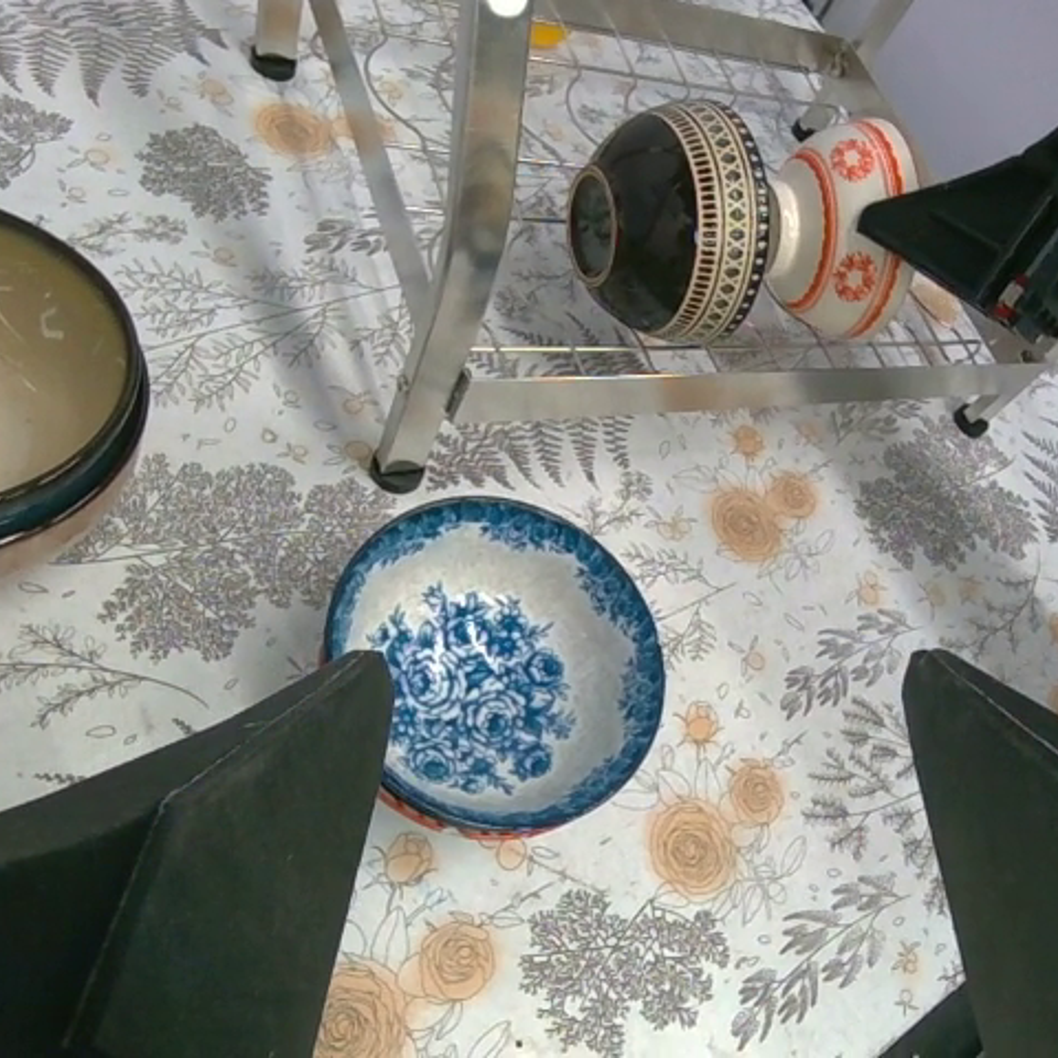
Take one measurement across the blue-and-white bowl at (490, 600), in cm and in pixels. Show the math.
Physical span ≈ 11.9 cm
Opposite edges: (434, 503), (566, 820)
Apparent span = √((566 - 434)² + (820 - 503)²) = 343 px
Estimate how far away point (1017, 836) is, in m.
0.10
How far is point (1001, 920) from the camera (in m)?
0.11
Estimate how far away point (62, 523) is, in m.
0.29
